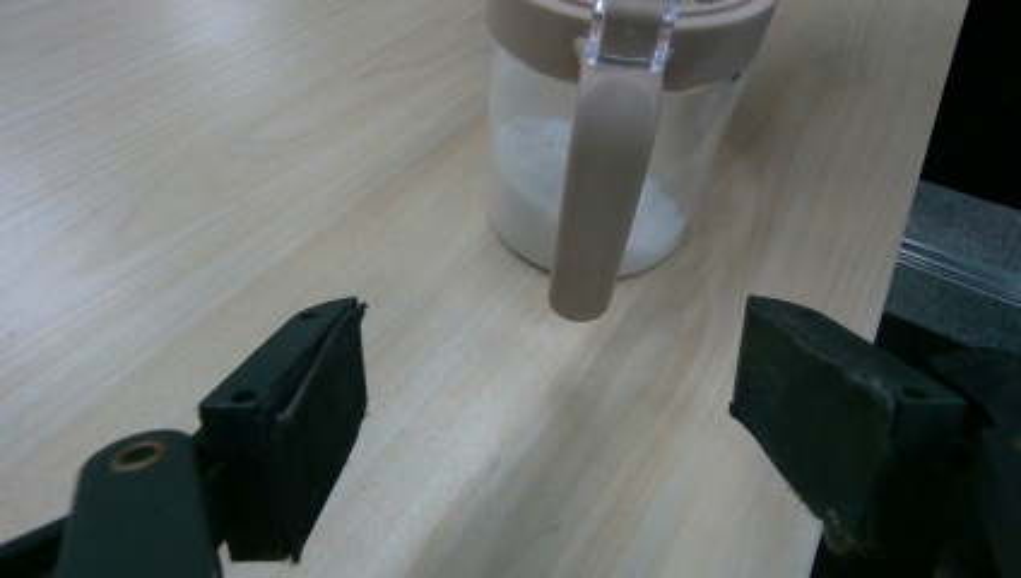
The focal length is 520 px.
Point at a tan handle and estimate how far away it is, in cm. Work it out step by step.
Position in the image: (617, 90)
Opposite edges: (563, 187), (637, 197)
Size in the image = sqrt((637 - 563)^2 + (197 - 187)^2) = 75 px
Real size ≈ 1.7 cm
Distance = focal length * real size / size in the image = 520 * 1.7 / 75 = 11.8 cm
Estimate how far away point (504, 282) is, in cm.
19.0
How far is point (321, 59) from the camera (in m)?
0.286
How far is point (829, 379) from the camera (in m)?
0.071
